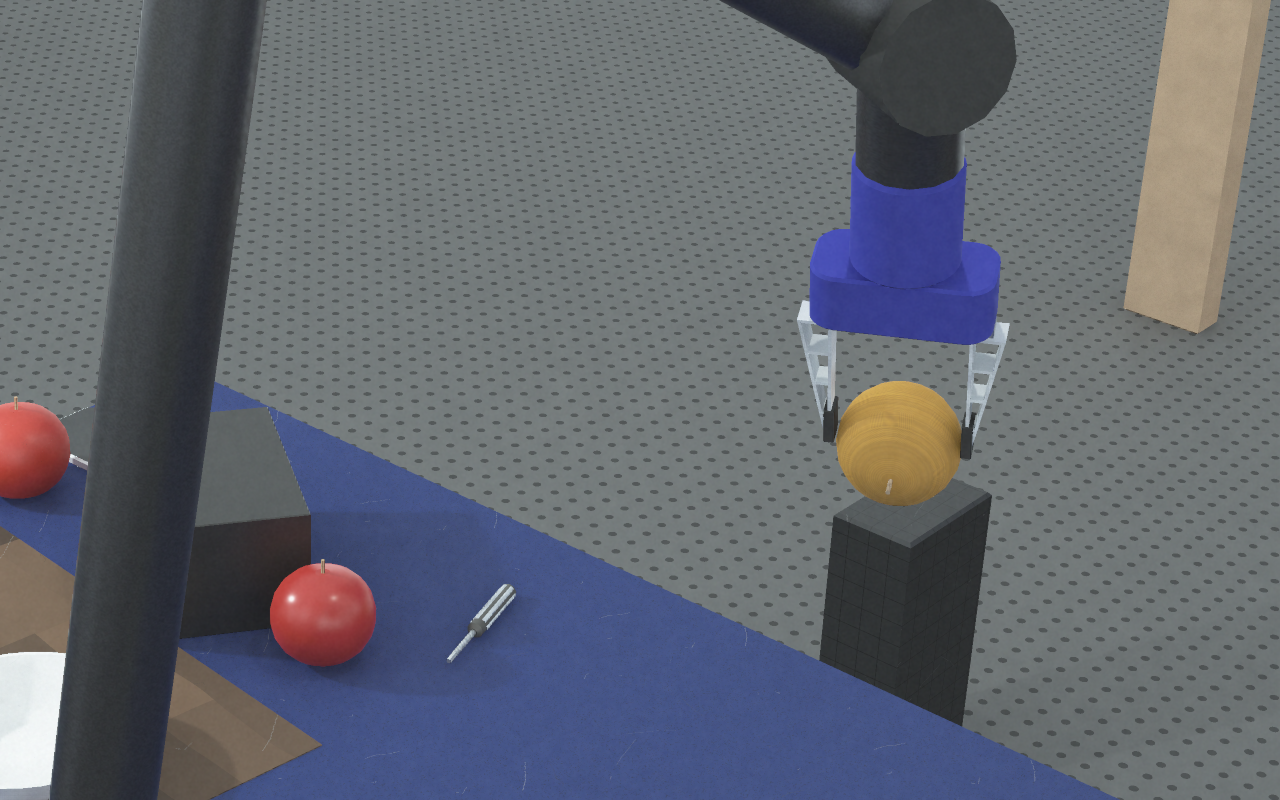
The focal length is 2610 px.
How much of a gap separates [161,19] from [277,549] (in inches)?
28.31

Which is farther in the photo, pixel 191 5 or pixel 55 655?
pixel 55 655

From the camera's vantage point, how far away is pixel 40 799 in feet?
5.365

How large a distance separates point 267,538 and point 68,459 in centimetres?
25.8

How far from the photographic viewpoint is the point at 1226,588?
137.41 inches

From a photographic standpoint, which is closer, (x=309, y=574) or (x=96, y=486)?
(x=96, y=486)

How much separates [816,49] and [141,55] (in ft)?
1.049

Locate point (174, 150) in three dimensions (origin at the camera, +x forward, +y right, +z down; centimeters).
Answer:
(119.1, -21.3, -11.4)

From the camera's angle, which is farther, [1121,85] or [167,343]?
[1121,85]

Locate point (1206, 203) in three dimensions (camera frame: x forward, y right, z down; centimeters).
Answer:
(411.3, 89.4, -31.0)

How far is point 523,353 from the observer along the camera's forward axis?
401.7cm

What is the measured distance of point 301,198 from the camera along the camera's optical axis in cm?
451.5

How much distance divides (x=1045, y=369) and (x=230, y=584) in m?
2.417

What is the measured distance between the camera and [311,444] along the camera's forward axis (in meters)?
2.113

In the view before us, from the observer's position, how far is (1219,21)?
3.995 m

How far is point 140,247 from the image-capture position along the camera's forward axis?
3.980ft

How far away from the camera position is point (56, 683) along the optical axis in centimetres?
174.5
